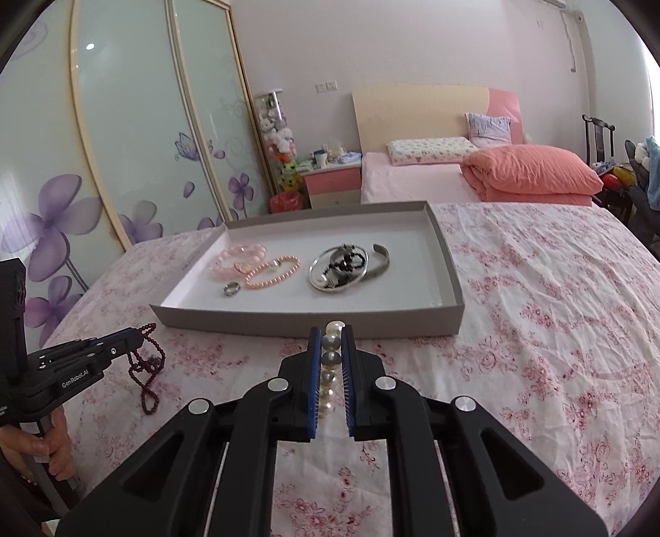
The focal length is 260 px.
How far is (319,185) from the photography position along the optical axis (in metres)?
1.936

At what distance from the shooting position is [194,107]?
118.7 centimetres

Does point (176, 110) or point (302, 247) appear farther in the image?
point (176, 110)

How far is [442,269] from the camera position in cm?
24.1

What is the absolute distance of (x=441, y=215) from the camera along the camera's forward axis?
14.13 inches

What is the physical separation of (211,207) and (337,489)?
1.656 metres

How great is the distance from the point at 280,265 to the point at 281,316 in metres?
0.129

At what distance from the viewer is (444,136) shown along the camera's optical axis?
1.774m

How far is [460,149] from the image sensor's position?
1476mm

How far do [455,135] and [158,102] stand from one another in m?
2.128

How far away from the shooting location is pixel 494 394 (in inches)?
5.43

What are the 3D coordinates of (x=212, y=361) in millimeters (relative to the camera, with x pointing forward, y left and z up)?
(213, 110, -87)

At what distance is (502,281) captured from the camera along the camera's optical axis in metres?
0.224

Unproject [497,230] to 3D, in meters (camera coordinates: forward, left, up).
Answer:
(0.292, -0.224, 0.051)

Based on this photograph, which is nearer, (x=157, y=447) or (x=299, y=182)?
(x=157, y=447)

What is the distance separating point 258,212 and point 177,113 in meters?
1.094

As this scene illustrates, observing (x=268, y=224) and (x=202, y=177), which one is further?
(x=202, y=177)
